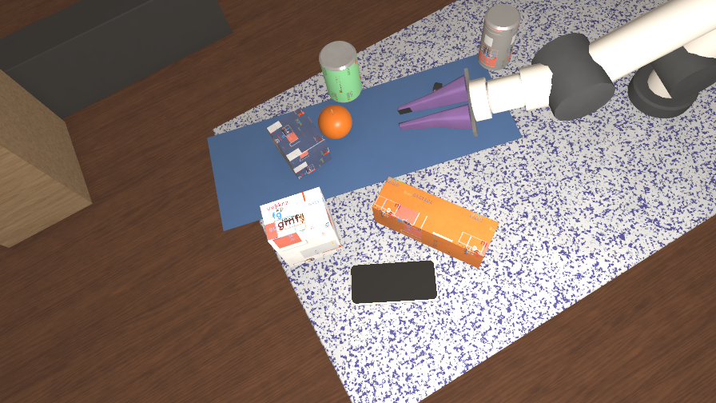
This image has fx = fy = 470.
- Between the phone at (393, 282) and the spot at (576, 25), how much farther out is the latter? Tell me briefly.
- 0.188 metres farther.
- Which one is deeper in the image, the spot at (282, 318) or the box at (300, 143)? Tell me briefly.
- The more distant is the spot at (282, 318).
- When you look at this photo, can you tell me which of the two, the can at (499, 36) or the spot at (268, 264), is positioned farther away from the camera that took it? Tell me briefly.
- the spot at (268, 264)
- The spot at (343, 83) or the spot at (439, 232), which one's closer? Tell me briefly.
- The spot at (439, 232) is nearer the lens.
- Which sits closer to the camera, the spot at (311, 67) or the spot at (711, 193), in this frame? Tell me briefly.
- I'd say the spot at (711, 193).
- Measure the straight-line distance from the phone at (393, 282) to the can at (499, 36). Tell me briefly.
- Close to 0.504 metres.
